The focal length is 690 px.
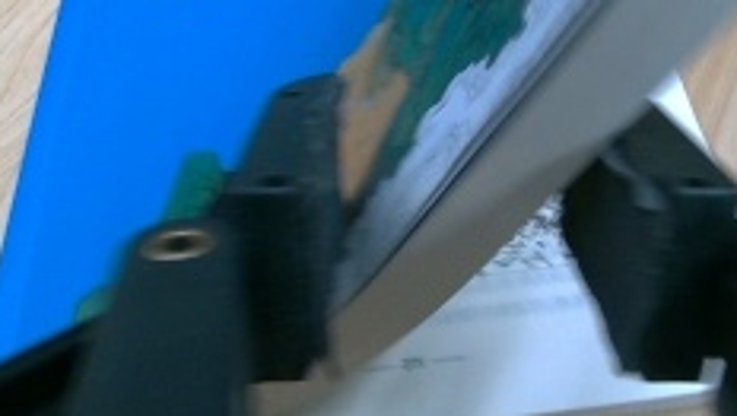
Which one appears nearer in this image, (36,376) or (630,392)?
(36,376)

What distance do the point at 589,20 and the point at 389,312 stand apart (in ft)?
0.157

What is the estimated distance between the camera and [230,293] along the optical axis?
0.227ft

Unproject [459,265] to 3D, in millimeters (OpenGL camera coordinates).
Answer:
(12, -7, -92)

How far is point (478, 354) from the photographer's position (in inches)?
6.41

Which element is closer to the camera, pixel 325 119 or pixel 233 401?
pixel 233 401

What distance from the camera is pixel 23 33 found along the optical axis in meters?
0.230

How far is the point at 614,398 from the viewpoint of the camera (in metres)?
0.156

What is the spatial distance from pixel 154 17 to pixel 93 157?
0.042m

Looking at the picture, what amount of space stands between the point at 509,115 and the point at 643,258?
2.2cm

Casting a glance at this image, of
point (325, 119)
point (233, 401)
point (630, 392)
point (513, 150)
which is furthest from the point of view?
point (630, 392)

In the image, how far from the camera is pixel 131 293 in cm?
7.0

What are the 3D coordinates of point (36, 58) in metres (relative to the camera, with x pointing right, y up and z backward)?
(-0.106, 0.048, -0.224)

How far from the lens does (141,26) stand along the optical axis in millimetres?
186

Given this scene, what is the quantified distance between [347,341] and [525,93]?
45 mm

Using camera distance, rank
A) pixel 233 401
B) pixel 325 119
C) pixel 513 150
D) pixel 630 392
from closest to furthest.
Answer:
pixel 233 401, pixel 513 150, pixel 325 119, pixel 630 392

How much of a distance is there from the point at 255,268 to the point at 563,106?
40mm

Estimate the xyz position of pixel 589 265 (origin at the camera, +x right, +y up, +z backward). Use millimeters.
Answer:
(29, -7, -90)

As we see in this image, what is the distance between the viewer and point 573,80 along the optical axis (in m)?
0.072

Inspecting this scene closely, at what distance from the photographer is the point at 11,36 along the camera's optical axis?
23.0 cm

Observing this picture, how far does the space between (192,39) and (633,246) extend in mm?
135

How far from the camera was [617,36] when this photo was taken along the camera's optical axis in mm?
69

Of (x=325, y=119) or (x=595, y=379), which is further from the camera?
(x=595, y=379)
